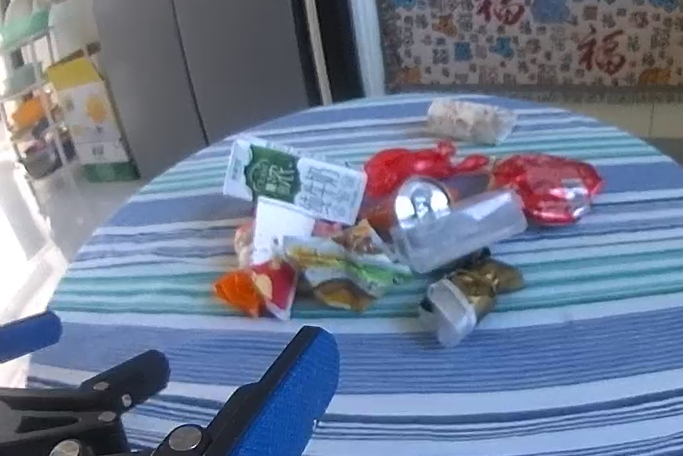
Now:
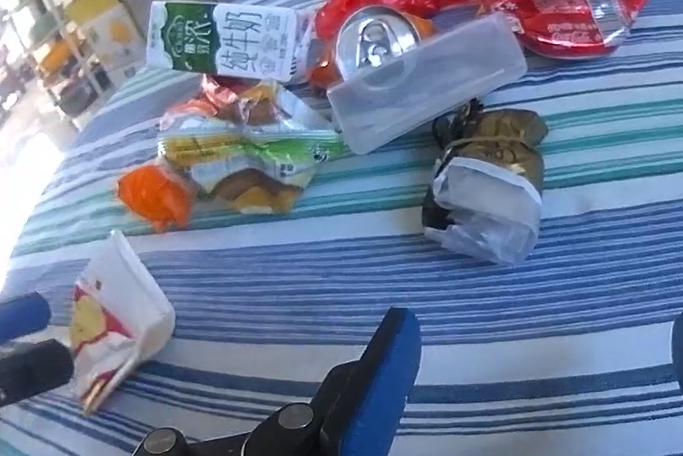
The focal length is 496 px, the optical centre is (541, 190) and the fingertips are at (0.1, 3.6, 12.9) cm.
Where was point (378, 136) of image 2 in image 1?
[426, 267]
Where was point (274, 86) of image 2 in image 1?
[366, 229]
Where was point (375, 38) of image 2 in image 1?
[422, 199]
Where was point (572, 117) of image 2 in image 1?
[554, 264]
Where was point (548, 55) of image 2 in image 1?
[538, 223]
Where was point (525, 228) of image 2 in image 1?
[529, 329]
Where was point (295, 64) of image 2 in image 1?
[352, 207]
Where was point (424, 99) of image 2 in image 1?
[453, 244]
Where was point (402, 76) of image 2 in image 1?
[440, 227]
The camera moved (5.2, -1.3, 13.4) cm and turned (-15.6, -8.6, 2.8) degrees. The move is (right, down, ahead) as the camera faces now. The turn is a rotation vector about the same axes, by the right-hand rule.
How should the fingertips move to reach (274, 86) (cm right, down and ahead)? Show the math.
Same point in image 1: (366, 229)
Lens distortion: too large to triangulate
Depth ≈ 19.5 cm
Right of the camera ≈ -12.0 cm
Down from the camera ≈ -4.7 cm
From the fingertips = (right, down, depth) - fingertips = (-12.0, -4.7, 19.5) - (0.1, 3.6, 12.9) = (-12.1, -8.3, 6.6) cm
Between the fingers? no
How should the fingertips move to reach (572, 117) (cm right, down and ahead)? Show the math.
Same point in image 1: (554, 264)
Lens distortion: small
With the camera's turn undone = (554, 264) rotated by (15.6, 8.6, -2.8) degrees = (630, 125)
Parallax in x = 630 - 572 = 58 px
Pixels from centre = 630 - 541 = 89 px
Depth = (focal length · move right - pixels from centre · move ahead) / parallax = (496 · 5.2 - 89 · 13.4) / 58 = (2579.2 - 1192.6) / 58 = 1386.6 / 58 = 23.9 cm
Right of the camera = (x - centre x) · depth / focal length = (572 - 541) · 23.9 / 496 = 1.5 cm
Down from the camera = (y - centre y) · depth / focal length = (117 - 190) · 23.9 / 496 = -3.5 cm
From the fingertips = (right, down, depth) - fingertips = (1.5, -3.5, 23.9) - (0.1, 3.6, 12.9) = (1.4, -7.1, 11.0) cm
Between the fingers? no
